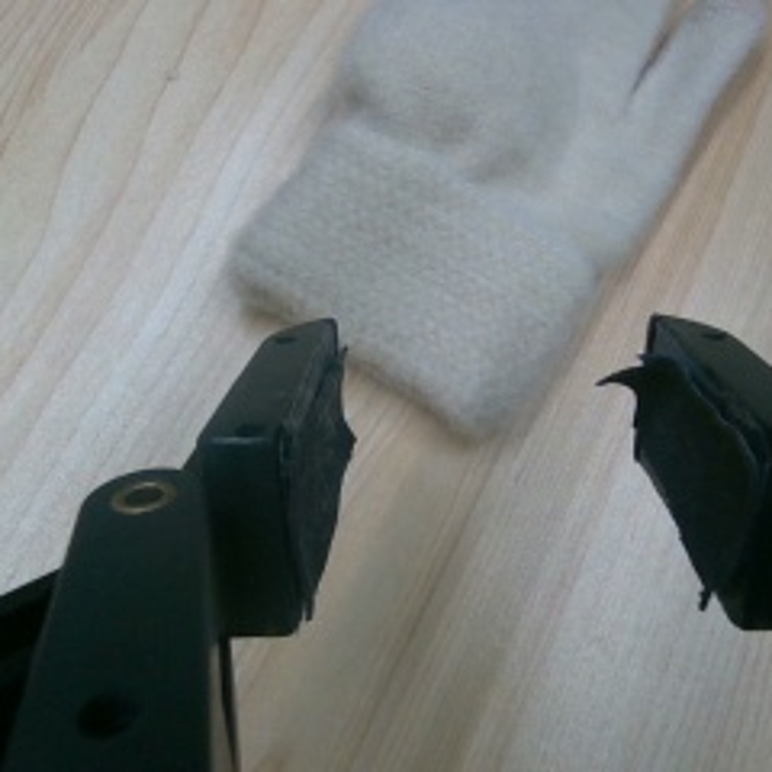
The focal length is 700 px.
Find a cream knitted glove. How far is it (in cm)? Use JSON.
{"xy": [477, 188], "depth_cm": 16.8}
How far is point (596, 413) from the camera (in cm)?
17.1
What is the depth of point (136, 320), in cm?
16.6
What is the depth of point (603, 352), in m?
0.177
